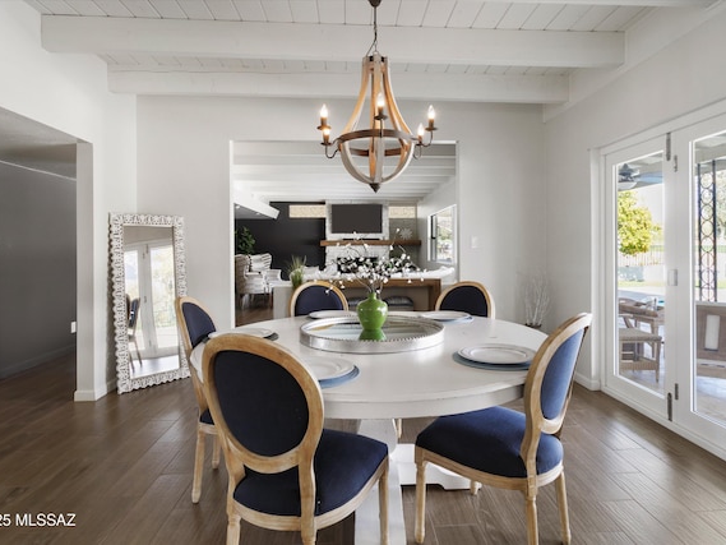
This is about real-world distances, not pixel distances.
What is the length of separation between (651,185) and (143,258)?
406 centimetres

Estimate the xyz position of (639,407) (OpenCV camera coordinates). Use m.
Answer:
(1.99, 0.97, 3.23)

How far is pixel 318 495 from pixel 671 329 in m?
2.68

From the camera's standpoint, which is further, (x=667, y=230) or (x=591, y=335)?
(x=591, y=335)

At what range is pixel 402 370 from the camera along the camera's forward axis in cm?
154

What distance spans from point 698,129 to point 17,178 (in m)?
5.69

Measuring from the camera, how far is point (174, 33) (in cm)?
306

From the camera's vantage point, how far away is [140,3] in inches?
113

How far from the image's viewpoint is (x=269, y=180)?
8359 mm

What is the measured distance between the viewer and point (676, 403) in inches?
113

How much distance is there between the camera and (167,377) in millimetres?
4104

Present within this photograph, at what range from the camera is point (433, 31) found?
3147 mm

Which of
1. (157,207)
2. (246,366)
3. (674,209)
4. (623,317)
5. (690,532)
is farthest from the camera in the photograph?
(157,207)

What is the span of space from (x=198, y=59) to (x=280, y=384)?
3.35 metres

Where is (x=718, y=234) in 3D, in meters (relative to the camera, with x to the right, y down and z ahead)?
(2.06, -0.22, 2.59)

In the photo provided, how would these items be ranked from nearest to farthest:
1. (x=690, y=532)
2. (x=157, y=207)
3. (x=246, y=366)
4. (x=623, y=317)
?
(x=246, y=366) → (x=690, y=532) → (x=623, y=317) → (x=157, y=207)

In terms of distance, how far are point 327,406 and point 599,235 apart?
10.5ft

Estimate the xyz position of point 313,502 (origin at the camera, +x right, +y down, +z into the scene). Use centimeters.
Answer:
(-14, 65, 129)

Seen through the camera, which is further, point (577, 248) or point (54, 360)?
point (54, 360)

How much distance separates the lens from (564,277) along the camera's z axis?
13.4 ft

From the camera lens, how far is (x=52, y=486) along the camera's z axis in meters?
2.29

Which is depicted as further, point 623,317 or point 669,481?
point 623,317

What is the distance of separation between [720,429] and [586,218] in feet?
5.98
